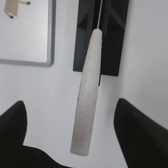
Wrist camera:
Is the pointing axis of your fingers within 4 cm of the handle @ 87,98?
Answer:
Yes.
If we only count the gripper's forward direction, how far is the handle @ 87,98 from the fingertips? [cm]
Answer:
~4.2 cm.
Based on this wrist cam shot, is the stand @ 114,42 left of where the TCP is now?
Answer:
No.
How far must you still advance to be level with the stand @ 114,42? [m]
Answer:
~0.179 m.
